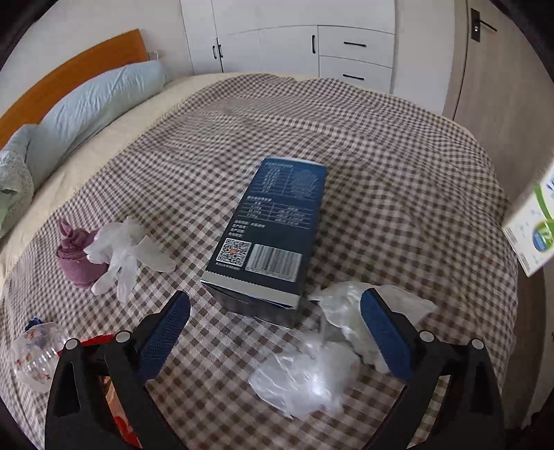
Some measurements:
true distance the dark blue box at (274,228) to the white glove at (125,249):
159 millimeters
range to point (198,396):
120 millimeters
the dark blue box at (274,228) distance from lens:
139 millimeters
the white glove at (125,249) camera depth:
179 millimeters
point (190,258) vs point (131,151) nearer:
Point (190,258)
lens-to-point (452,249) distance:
171 millimeters
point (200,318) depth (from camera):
162 millimeters
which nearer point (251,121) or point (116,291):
Point (116,291)
